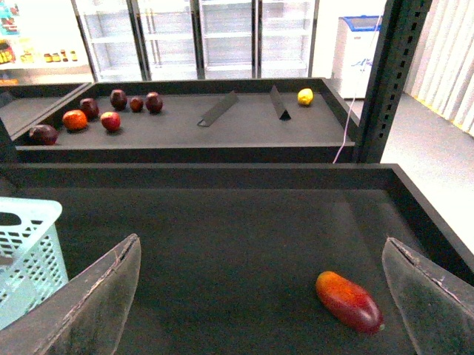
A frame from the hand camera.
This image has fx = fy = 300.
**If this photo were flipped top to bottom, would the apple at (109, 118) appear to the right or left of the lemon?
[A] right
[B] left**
[B]

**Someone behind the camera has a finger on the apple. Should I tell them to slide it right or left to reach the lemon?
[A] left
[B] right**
[B]

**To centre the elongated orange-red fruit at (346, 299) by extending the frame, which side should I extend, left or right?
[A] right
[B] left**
[A]

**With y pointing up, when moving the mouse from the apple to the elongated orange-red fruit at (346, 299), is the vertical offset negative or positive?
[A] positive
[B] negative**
[B]

